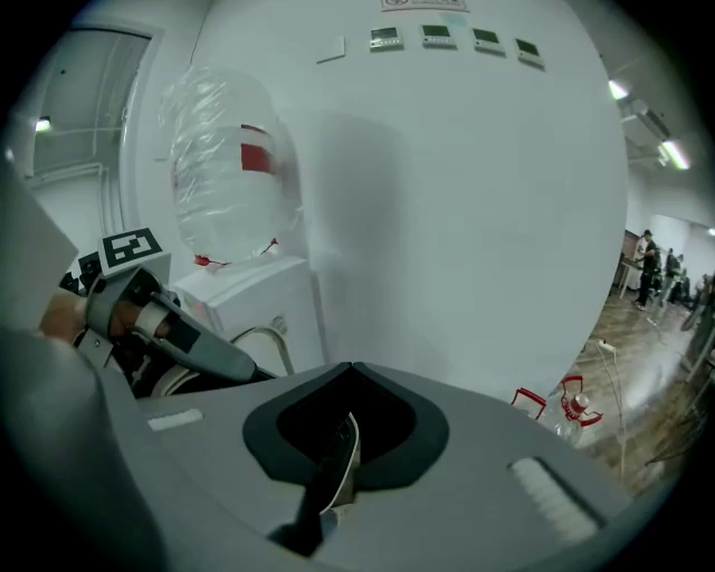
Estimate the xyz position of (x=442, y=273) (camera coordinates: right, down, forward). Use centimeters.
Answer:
(20.7, -2.9, 38.5)

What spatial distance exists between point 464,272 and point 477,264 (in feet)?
0.122

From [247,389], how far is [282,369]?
0.378m

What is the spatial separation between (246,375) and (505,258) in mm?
502

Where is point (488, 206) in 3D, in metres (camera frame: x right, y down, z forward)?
(0.286, -0.172, 0.295)

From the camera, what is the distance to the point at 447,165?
29.1 cm

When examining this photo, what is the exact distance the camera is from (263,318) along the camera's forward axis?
0.313m

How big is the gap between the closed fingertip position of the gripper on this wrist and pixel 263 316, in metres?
0.277

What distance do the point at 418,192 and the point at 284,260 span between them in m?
0.353

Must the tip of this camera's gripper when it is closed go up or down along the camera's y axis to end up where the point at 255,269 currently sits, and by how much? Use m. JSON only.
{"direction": "up", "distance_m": 0.086}

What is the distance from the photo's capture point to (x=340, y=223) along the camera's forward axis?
409 mm

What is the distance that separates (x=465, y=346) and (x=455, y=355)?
45mm

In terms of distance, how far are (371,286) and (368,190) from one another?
0.241 m

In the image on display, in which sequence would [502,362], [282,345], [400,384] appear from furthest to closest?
1. [502,362]
2. [282,345]
3. [400,384]

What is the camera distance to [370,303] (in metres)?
0.474

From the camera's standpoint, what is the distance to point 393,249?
1.304 feet

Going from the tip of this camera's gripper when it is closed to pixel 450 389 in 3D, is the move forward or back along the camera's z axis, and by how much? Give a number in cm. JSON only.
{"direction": "back", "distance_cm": 3.7}

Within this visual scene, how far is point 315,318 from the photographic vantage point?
1.630 feet

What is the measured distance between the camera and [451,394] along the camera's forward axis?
65 millimetres

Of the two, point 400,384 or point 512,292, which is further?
point 512,292

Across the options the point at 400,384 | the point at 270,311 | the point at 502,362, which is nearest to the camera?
the point at 400,384

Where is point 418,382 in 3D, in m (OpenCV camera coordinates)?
(0.032, 0.052, 0.080)

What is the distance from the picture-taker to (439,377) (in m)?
0.512

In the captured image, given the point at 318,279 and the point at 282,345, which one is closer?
the point at 282,345

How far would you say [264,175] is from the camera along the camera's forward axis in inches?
11.42

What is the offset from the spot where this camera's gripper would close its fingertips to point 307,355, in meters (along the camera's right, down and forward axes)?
(-0.144, 0.162, 0.376)

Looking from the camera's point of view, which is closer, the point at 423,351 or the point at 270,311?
the point at 270,311
